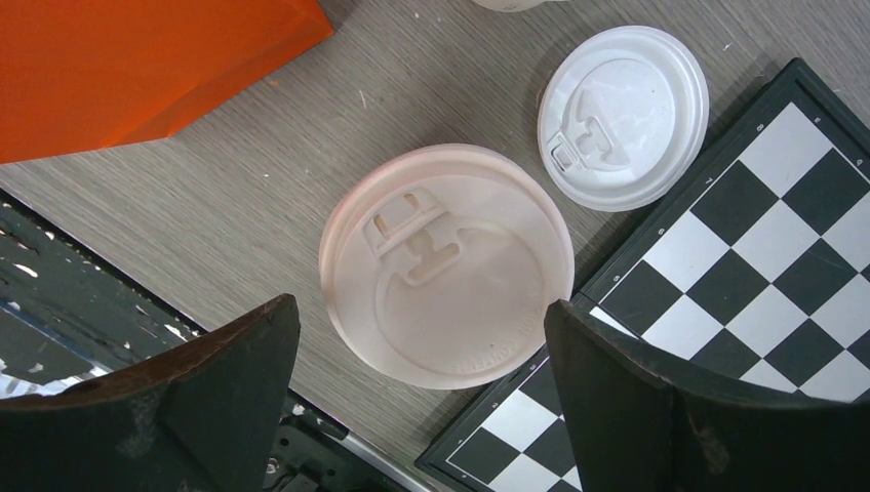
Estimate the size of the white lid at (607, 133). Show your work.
Real size ≈ 9.3 cm
Opposite edges: (557, 184), (689, 52)
Size in the image = √((689 - 557)² + (184 - 52)²) = 187 px
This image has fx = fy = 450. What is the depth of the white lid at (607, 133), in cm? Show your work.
Distance from the camera = focal length × real size / size in the image = 450 × 9.3 / 187 = 22.4 cm
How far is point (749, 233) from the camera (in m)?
0.247
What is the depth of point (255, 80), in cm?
23.4
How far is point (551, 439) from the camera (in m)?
0.289
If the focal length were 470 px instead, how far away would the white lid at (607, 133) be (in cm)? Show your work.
Distance from the camera = focal length × real size / size in the image = 470 × 9.3 / 187 = 23.4 cm
